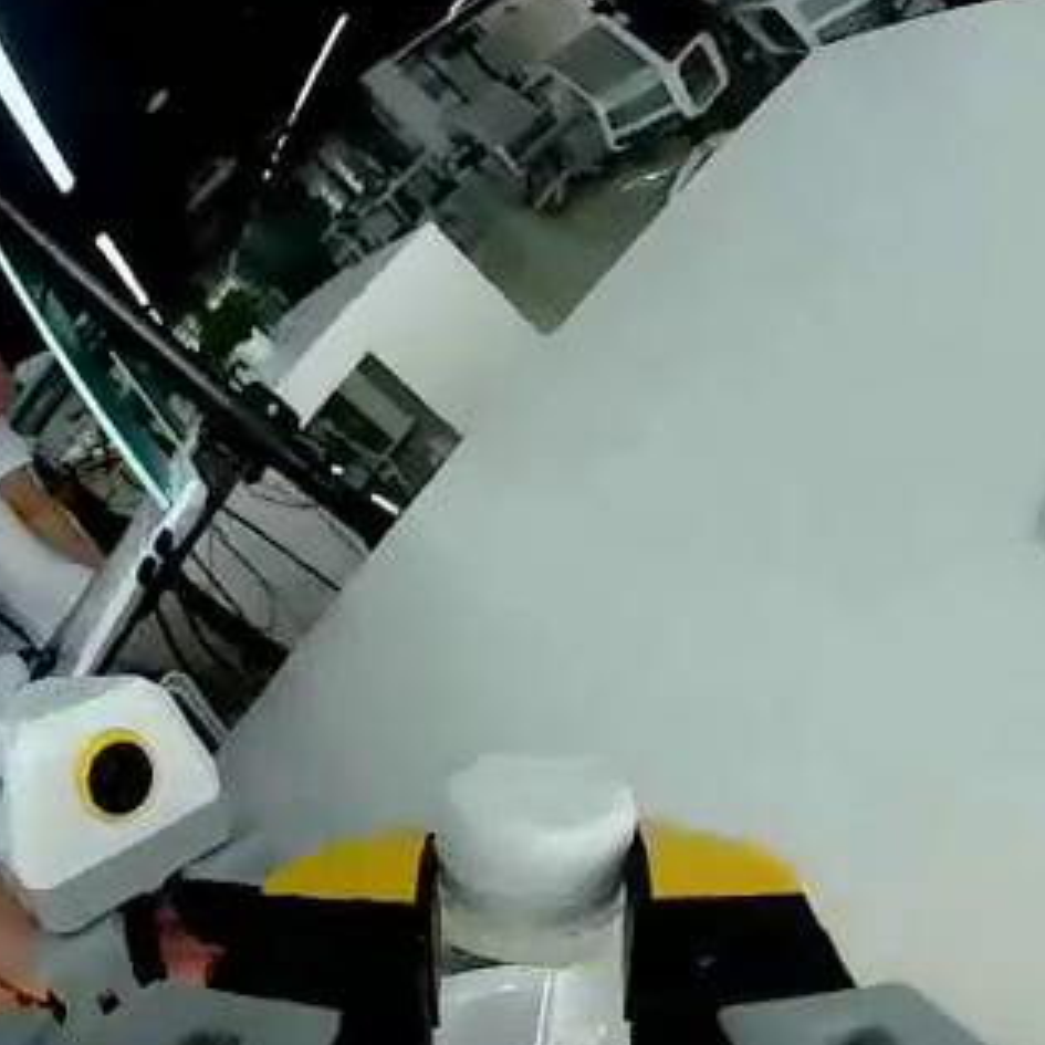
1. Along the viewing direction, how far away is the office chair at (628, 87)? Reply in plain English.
The camera is 249.3 cm from the office chair at (628, 87).
